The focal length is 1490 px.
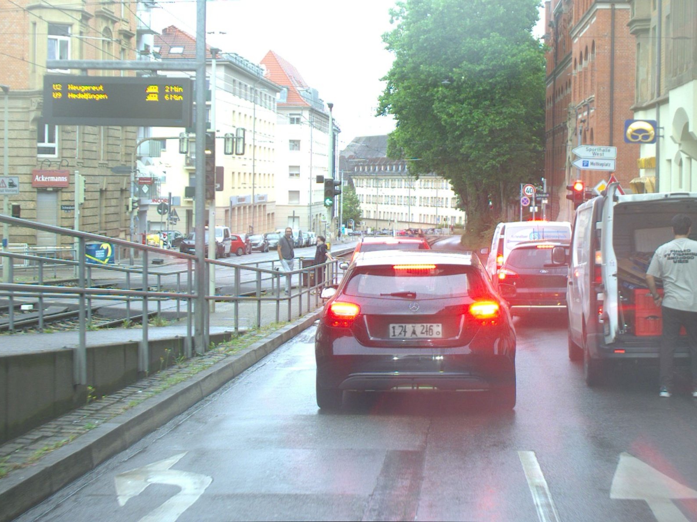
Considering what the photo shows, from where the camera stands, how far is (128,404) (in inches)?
505

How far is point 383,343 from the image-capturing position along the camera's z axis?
41.3 ft

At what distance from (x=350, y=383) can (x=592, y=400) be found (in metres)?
3.04

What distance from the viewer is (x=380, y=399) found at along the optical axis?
41.2 feet

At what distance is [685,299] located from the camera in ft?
46.4

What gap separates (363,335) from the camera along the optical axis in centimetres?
1268

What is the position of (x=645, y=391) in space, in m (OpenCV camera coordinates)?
(2.94, 1.29, 14.79)

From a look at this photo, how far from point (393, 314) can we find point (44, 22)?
54.8 m

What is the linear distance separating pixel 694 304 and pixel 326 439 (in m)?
4.14

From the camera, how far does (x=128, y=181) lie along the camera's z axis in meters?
74.9

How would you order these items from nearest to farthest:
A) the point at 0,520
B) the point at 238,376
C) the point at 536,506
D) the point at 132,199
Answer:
the point at 0,520 < the point at 536,506 < the point at 238,376 < the point at 132,199

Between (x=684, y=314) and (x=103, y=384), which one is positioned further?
(x=684, y=314)

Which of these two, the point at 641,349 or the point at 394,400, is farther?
the point at 641,349

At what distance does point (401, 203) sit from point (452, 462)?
285 centimetres

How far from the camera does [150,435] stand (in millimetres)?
11421

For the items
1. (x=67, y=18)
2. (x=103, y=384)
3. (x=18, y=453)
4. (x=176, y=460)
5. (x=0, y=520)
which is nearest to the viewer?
(x=0, y=520)

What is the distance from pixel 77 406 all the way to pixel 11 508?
3.29 m

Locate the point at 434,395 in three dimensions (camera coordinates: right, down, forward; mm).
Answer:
(730, 1133, 12652)

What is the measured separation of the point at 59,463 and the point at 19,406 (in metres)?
0.50

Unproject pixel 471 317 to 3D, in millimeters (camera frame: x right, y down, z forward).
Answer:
(1035, 473, 12506)

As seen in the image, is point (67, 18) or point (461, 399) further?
point (67, 18)

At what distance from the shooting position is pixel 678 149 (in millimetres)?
42254

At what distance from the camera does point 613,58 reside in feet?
224
